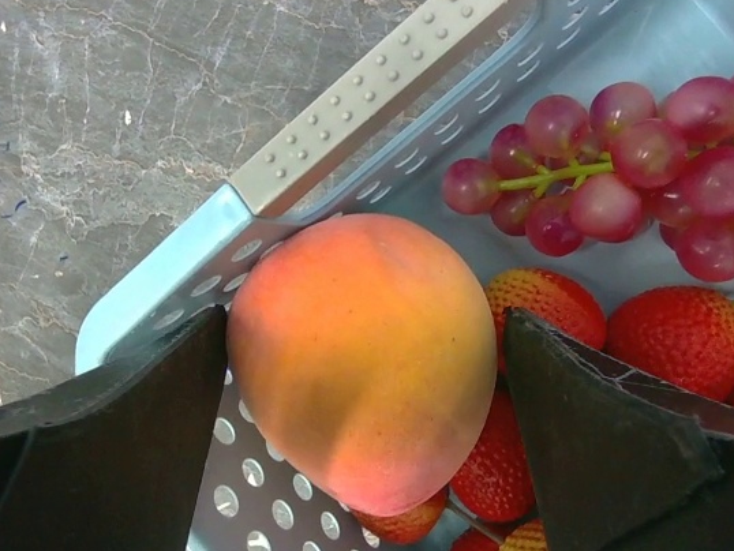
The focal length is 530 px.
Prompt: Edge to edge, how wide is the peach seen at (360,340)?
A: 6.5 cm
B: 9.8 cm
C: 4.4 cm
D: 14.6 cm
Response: A

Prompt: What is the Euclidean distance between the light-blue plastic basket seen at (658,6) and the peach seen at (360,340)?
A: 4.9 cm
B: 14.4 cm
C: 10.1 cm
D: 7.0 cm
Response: B

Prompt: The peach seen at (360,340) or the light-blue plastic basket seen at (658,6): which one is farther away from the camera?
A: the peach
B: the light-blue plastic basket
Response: B

